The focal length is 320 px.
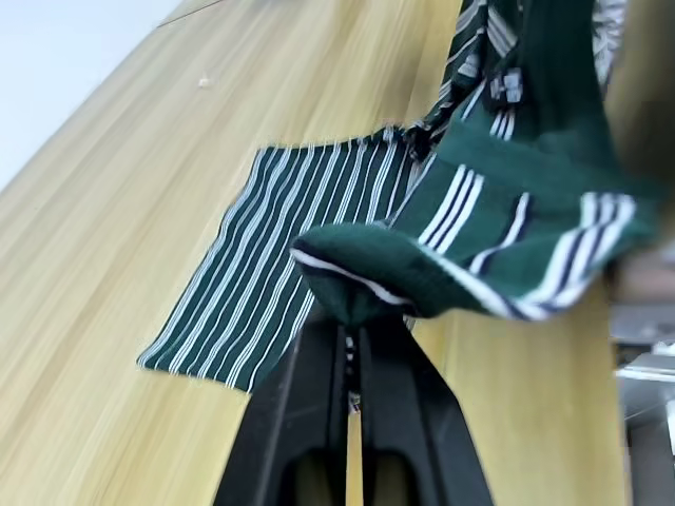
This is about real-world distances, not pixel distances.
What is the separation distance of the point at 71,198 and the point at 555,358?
0.697 m

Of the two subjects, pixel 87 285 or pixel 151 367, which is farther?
pixel 87 285

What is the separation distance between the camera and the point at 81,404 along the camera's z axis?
0.312m

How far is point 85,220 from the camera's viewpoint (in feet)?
1.585

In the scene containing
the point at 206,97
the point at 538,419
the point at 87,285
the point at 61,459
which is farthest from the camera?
the point at 206,97

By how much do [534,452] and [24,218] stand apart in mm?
782

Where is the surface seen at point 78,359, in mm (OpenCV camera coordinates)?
(-283, 92, 343)

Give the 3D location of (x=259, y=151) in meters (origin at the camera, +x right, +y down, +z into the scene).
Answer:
(-0.113, -0.168, 0.438)

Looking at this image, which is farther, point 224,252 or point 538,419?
point 224,252

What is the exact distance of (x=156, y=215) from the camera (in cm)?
43.7

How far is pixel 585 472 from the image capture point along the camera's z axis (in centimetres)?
17.8

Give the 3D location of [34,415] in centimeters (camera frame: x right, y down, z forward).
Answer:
(-31.8, 14.6, 32.4)

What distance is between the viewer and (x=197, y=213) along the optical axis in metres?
0.409

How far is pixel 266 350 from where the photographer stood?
27.3 centimetres

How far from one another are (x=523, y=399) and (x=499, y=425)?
0.92 inches

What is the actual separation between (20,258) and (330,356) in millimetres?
649

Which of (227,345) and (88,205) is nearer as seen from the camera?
(227,345)

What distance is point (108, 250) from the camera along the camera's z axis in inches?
16.89

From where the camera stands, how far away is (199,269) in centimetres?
35.3

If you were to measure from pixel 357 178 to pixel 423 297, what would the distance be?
29.6 centimetres

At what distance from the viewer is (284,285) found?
0.300m

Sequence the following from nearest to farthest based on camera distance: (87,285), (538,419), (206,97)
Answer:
1. (538,419)
2. (87,285)
3. (206,97)

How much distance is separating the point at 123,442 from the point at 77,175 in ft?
1.700
